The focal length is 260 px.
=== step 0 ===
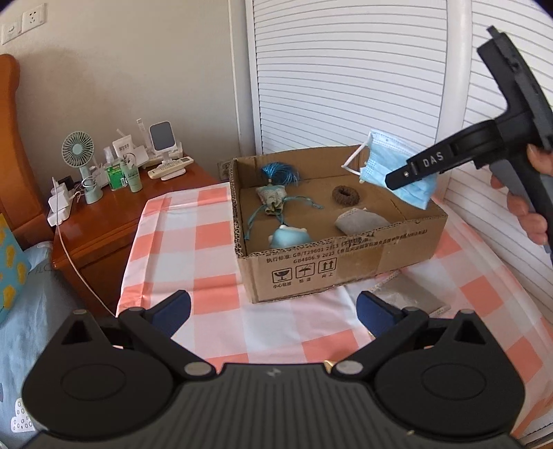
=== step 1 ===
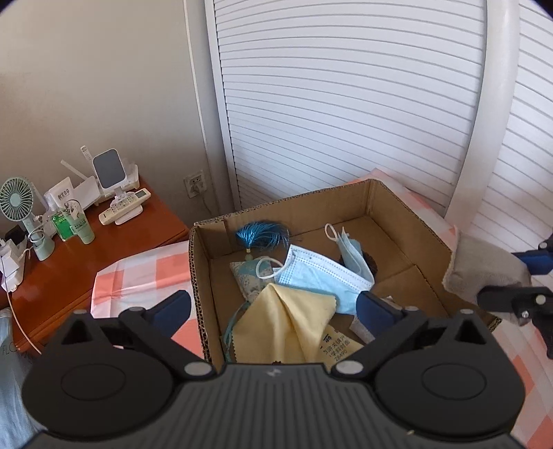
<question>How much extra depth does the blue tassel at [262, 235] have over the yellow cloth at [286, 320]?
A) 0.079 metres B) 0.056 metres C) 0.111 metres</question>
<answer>A</answer>
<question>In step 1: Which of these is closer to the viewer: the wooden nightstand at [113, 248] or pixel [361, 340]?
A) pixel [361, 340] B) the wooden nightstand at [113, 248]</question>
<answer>A</answer>
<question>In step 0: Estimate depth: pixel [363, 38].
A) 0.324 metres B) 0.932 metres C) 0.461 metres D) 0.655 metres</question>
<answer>C</answer>
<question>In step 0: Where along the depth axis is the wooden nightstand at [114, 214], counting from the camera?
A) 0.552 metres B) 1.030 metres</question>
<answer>A</answer>
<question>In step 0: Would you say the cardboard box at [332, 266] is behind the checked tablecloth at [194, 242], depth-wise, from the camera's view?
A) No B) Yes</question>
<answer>A</answer>
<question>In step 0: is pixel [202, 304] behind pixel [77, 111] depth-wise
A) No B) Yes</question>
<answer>A</answer>
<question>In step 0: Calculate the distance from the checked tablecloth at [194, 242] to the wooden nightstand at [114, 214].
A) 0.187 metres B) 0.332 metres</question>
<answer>B</answer>
